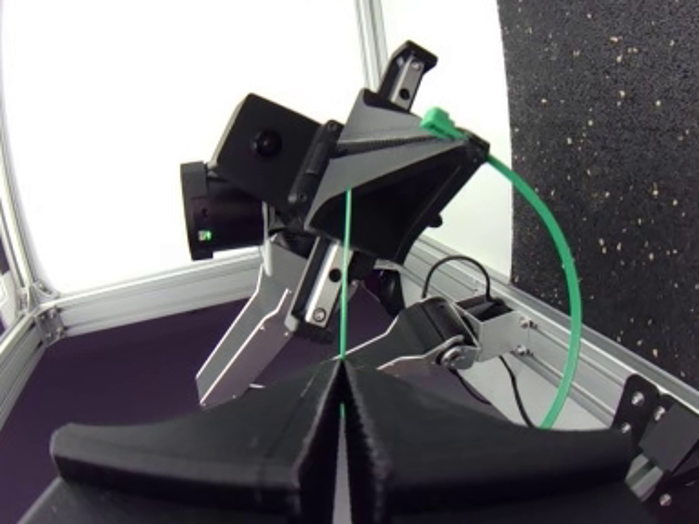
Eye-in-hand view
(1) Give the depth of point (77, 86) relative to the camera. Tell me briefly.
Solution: About 58.7 cm.
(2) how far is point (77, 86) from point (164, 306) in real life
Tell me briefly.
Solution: Roughly 45.4 cm.
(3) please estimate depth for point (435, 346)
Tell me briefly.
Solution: 44.3 cm or so.
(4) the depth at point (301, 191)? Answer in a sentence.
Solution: That's 20.4 cm.
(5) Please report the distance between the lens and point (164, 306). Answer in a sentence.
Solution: The depth is 73.1 cm.
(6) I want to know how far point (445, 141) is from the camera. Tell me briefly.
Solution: 12.2 cm from the camera.
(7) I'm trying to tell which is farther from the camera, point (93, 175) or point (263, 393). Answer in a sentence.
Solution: That's point (93, 175).
